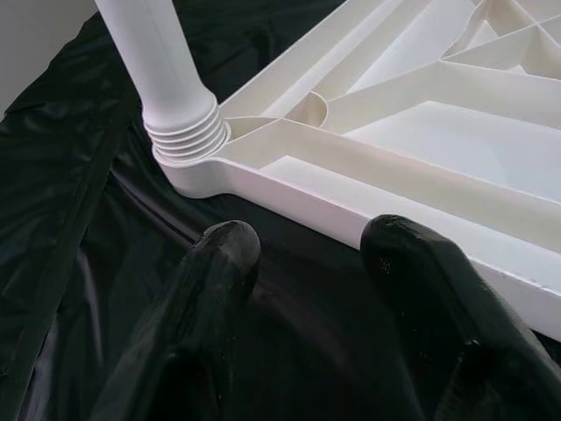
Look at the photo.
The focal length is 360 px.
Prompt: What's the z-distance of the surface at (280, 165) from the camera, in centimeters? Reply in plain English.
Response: The depth of the surface at (280, 165) is 21.4 centimeters.

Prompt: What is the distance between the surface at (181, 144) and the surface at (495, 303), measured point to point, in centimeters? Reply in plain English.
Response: The straight-line distance between the surface at (181, 144) and the surface at (495, 303) is 15.9 centimeters.

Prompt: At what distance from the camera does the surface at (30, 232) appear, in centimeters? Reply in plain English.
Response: From the viewpoint of this photo, the surface at (30, 232) is 22.1 centimeters away.

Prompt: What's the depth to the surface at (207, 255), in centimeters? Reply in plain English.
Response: The distance from the camera to the surface at (207, 255) is 7.3 centimeters.

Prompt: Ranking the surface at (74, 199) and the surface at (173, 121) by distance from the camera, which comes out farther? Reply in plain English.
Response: Of the surface at (74, 199) and the surface at (173, 121), the more remote from the camera is the surface at (74, 199).

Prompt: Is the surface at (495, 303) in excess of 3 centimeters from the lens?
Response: Yes

